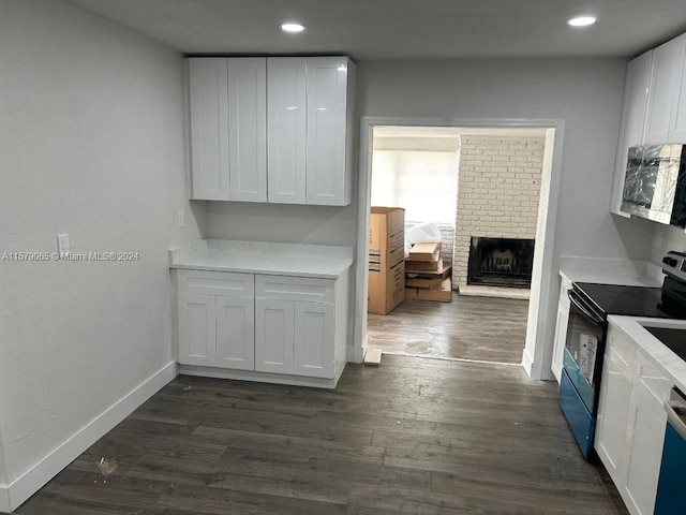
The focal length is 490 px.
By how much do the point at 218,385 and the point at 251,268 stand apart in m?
0.91

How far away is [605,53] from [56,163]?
3.39 m

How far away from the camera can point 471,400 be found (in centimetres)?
350

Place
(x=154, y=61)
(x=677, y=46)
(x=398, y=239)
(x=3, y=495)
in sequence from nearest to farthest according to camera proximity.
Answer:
(x=3, y=495) → (x=677, y=46) → (x=154, y=61) → (x=398, y=239)

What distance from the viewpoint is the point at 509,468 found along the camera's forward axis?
2709 mm

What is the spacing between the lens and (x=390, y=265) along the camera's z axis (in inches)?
223

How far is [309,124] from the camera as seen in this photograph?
357 cm

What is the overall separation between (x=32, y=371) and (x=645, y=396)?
9.27 feet

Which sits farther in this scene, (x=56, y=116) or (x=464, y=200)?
(x=464, y=200)

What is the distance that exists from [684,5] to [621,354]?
1.67 meters

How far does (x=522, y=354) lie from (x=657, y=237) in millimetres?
1492

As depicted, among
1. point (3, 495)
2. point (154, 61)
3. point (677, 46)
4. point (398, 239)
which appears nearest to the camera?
point (3, 495)

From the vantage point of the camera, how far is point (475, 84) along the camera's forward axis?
3.62 m

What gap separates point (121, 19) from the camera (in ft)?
9.05

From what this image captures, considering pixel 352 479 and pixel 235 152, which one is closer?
pixel 352 479

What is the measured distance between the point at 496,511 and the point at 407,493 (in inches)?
16.9

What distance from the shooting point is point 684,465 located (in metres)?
1.74

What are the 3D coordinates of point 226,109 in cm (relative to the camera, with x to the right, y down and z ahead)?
(-87, -110, 367)

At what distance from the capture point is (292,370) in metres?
3.61

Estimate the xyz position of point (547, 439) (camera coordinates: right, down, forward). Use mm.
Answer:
(1245, 1107, 3004)

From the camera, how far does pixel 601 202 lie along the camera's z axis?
361 cm

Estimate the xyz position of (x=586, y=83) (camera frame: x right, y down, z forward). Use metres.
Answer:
(1.73, -1.23, 3.49)
